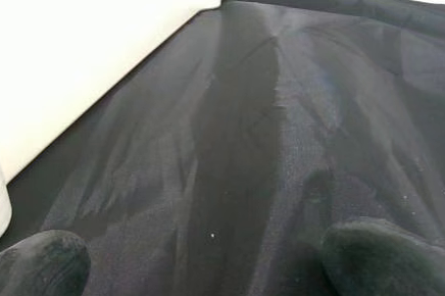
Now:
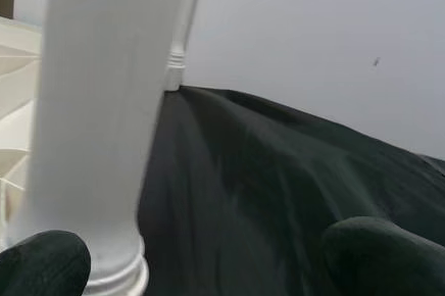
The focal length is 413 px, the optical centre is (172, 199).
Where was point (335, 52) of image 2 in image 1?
out of view
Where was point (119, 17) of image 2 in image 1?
out of view
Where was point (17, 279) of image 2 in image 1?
on the gripper
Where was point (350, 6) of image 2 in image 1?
out of view
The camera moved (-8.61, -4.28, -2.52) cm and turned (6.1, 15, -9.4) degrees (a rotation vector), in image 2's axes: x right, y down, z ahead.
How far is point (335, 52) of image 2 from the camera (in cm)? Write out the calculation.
In image 1: out of view, so can't triangulate
Estimated depth ≈ 55.9 cm
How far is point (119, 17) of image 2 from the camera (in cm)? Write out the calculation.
In image 1: out of view, so can't triangulate
Estimated depth ≈ 9.2 cm
